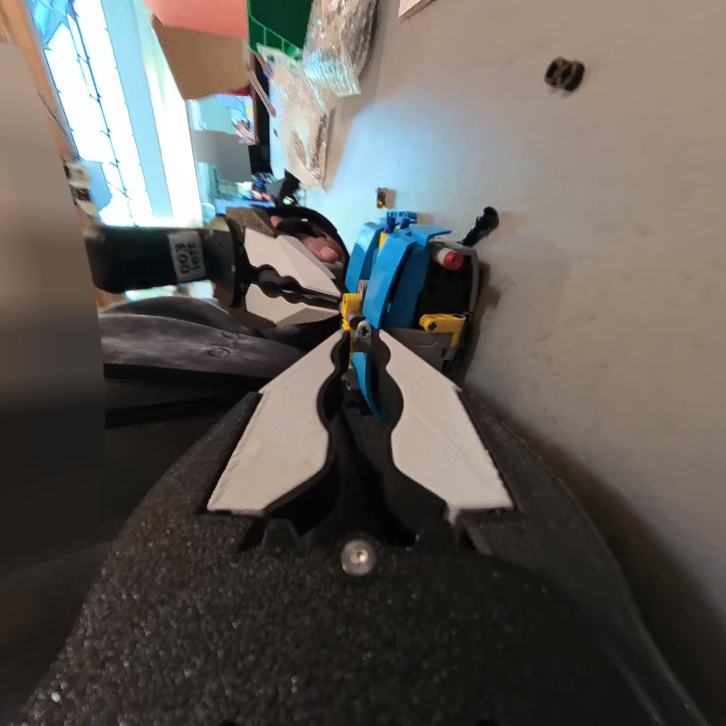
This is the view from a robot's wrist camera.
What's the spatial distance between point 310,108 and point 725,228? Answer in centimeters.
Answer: roughly 48.4 cm
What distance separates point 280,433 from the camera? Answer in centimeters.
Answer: roughly 8.0 cm
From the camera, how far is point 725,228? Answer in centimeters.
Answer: roughly 7.5 cm
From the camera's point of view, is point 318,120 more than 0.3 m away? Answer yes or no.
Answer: yes
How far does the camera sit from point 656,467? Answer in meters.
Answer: roughly 0.091 m
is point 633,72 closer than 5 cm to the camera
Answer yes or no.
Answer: no
